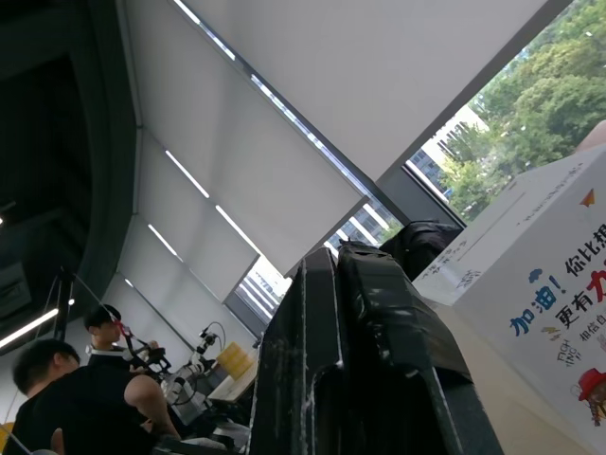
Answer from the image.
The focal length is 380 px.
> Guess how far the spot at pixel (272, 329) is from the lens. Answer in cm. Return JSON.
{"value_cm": 6.9}
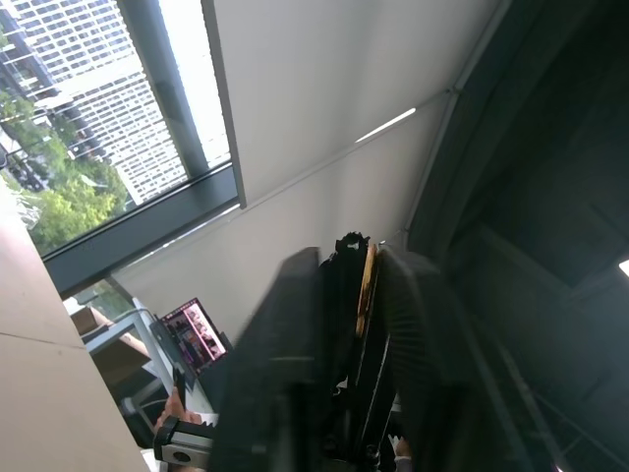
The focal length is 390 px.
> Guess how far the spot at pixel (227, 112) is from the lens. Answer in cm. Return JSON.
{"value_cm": 133.3}
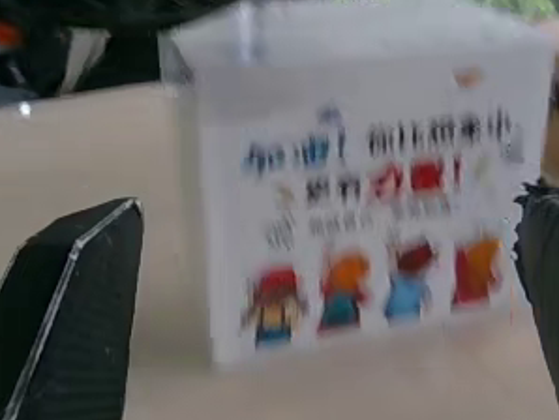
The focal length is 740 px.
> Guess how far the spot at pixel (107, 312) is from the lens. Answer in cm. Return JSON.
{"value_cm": 8.5}
